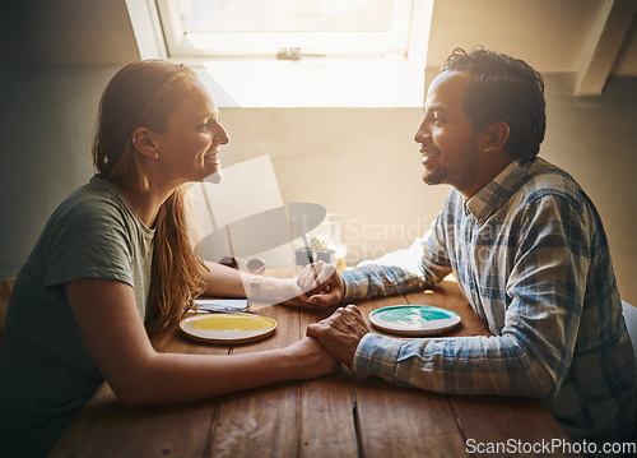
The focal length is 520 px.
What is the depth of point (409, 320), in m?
1.459
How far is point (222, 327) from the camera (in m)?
1.394
